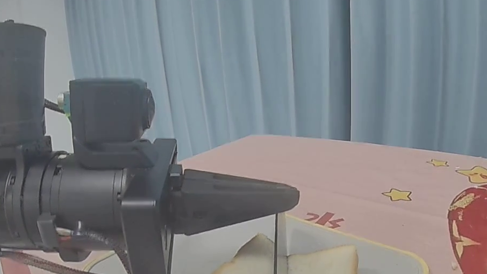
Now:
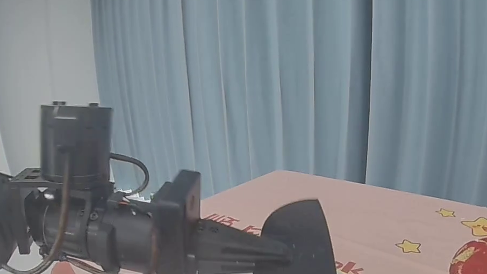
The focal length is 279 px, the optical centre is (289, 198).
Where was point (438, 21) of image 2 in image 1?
out of view
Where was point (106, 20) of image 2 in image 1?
[79, 6]
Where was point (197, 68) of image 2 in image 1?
[172, 45]
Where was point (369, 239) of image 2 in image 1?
[351, 189]
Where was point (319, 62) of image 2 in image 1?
[296, 26]
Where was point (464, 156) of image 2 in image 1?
[454, 116]
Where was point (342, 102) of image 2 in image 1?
[322, 66]
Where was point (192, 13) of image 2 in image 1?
out of view
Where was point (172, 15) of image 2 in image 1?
out of view
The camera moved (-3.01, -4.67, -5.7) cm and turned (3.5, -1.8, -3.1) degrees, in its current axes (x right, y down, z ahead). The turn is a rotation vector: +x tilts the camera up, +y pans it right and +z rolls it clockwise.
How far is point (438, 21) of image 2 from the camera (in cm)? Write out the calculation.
Match in image 1: out of view, so can't triangulate
Depth ≈ 80.4 cm
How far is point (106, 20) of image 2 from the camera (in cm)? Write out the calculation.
Match in image 1: (79, 6)
Lens distortion: too large to triangulate
Depth ≈ 205.7 cm
